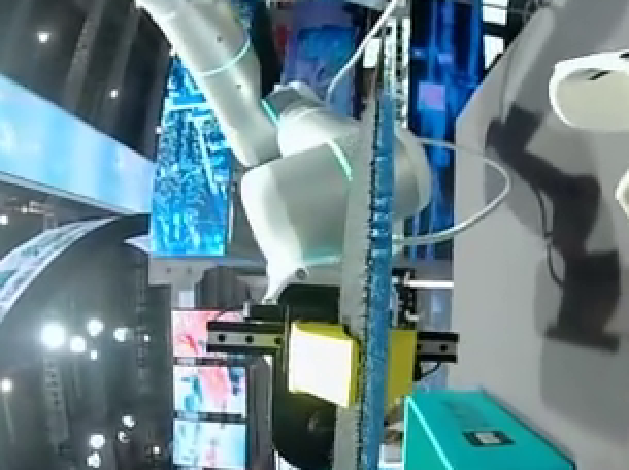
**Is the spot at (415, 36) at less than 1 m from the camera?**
No

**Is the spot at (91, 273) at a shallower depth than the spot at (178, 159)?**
No

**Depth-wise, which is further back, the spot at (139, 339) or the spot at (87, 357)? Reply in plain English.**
The spot at (139, 339), I'd say.

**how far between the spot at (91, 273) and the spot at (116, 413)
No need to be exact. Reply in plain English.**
About 2.1 m.

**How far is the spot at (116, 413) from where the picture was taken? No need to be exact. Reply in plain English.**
I'd estimate 5.7 m.

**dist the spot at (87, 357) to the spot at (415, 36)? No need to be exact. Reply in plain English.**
Approximately 5.4 m.

